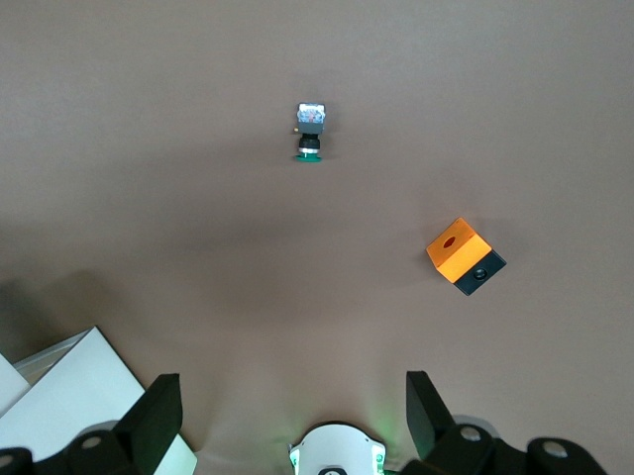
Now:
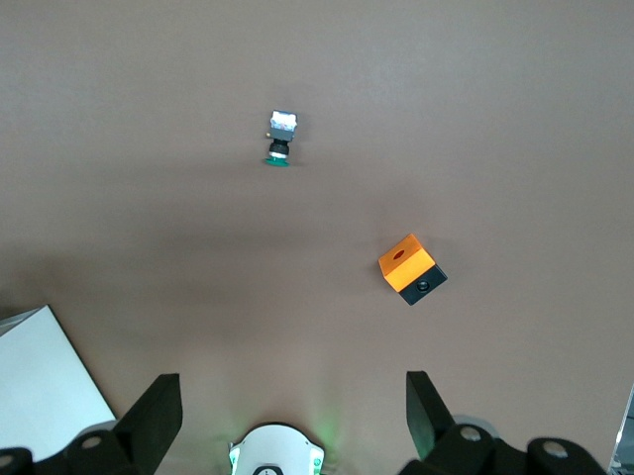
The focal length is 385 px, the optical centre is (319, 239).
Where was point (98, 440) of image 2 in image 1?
on the gripper
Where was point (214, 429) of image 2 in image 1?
[272, 432]
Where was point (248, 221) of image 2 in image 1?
[284, 222]
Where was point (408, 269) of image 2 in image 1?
[462, 258]
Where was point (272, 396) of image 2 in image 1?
[327, 396]
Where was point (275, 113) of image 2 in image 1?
[302, 105]
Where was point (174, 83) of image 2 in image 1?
[192, 87]
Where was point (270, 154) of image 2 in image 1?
[301, 151]
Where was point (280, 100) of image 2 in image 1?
[305, 90]
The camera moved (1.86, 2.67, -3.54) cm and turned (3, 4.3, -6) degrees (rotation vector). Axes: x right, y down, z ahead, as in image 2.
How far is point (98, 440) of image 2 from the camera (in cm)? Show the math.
In image 1: it moves with the camera, so can't triangulate
Estimated depth ≈ 10.4 cm
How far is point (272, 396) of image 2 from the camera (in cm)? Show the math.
In image 1: (327, 396)
Lens distortion: small
Corrected for the turn = (327, 396) rotated by (-3, -4.3, 6) degrees = (280, 419)
Shift in y = 419 − 396 = 23 px
Pixels from centre = 419 − 239 = 180 px
Depth = (focal length × move down − pixels from centre × move ahead) / shift = (385 × 2.67 − 180 × (-3.54)) / 23 = (1027.95 − (-637.2)) / 23 = 1665.15 / 23 = 72.4 cm
